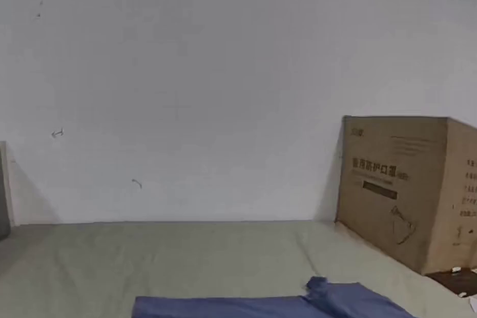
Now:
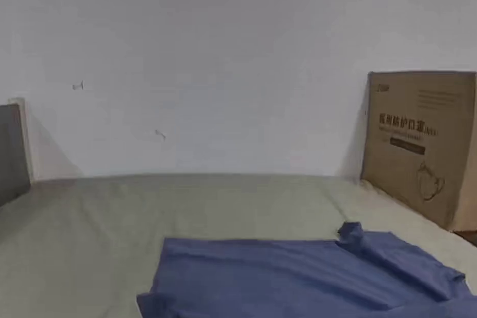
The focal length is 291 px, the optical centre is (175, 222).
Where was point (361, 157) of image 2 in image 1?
[336, 199]
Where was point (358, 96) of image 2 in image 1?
[333, 138]
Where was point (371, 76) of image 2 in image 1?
[345, 119]
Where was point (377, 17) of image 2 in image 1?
[354, 60]
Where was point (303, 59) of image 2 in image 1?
[279, 106]
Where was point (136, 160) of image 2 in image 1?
[113, 207]
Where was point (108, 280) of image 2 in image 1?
out of view
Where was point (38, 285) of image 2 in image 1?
out of view
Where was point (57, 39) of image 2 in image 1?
[39, 84]
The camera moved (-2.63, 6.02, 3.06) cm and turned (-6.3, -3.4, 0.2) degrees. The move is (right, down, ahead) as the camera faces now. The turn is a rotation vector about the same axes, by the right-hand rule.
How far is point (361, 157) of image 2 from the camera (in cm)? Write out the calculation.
Match in image 1: (336, 199)
Lens distortion: too large to triangulate
Depth by eye ≈ 116.0 cm
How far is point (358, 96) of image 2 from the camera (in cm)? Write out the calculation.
Match in image 1: (333, 138)
Lens distortion: too large to triangulate
Depth by eye ≈ 105.3 cm
